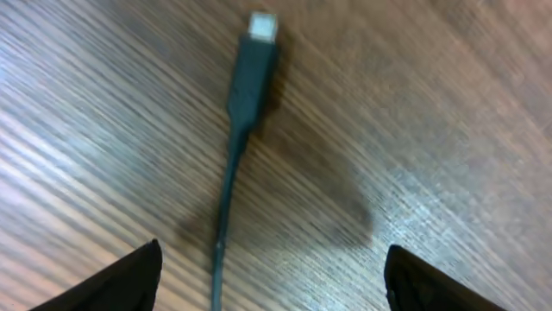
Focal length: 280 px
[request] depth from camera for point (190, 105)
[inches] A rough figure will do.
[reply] 4 inches
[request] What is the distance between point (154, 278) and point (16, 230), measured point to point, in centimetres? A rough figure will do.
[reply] 6 centimetres
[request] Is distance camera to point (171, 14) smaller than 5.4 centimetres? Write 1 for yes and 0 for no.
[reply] 0
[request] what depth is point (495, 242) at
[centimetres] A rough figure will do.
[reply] 10 centimetres
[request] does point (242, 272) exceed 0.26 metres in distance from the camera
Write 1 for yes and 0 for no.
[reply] 0
